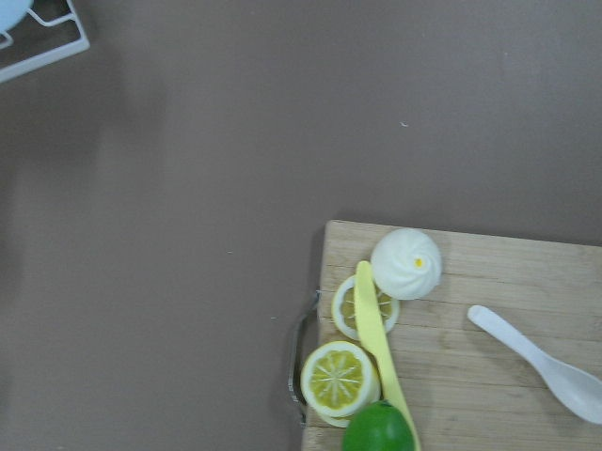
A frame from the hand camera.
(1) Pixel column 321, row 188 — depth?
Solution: Maybe 0.406 m.
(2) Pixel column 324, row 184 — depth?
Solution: Maybe 0.407 m.
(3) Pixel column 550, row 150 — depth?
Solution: Maybe 0.431 m.
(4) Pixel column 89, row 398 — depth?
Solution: Maybe 0.366 m.
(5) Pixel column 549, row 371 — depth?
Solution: Maybe 0.376 m.
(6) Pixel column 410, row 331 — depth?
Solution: Maybe 0.385 m.
